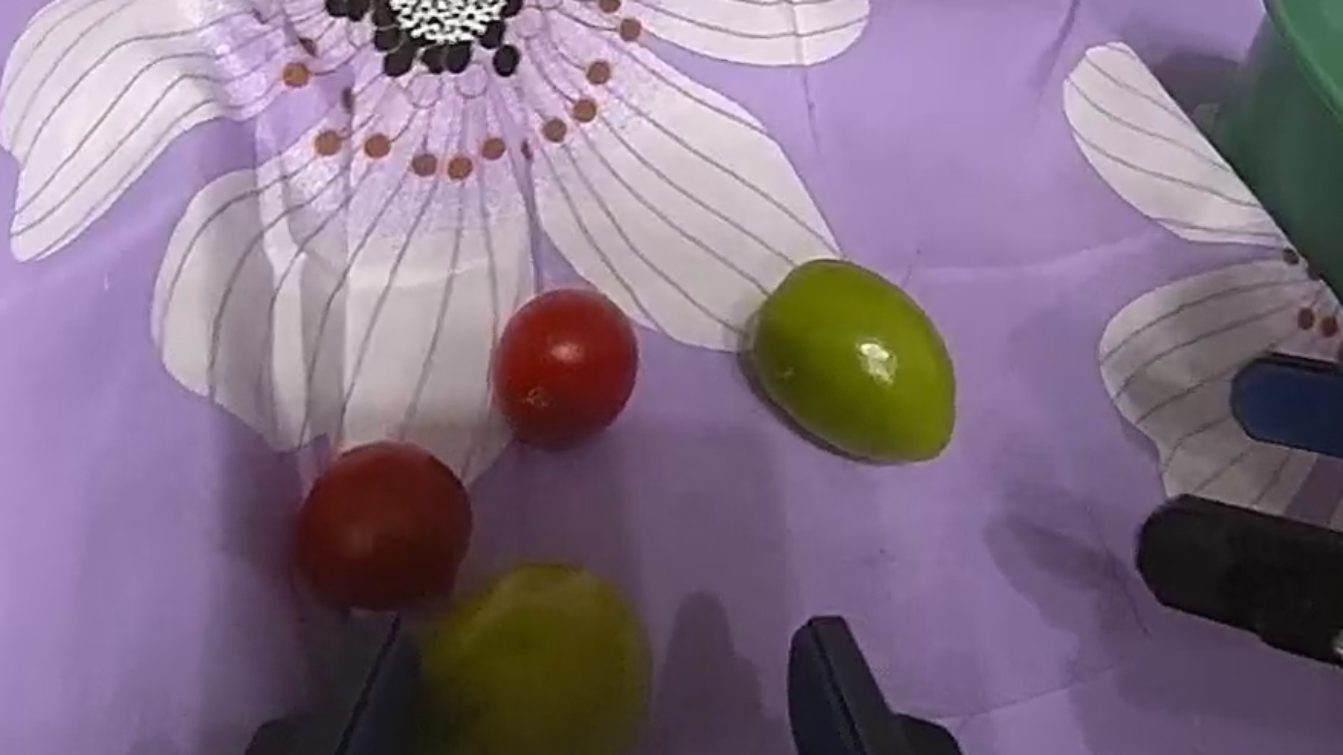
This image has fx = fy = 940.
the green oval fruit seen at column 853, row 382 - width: 46 mm
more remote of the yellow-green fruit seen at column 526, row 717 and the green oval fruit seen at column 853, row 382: the green oval fruit
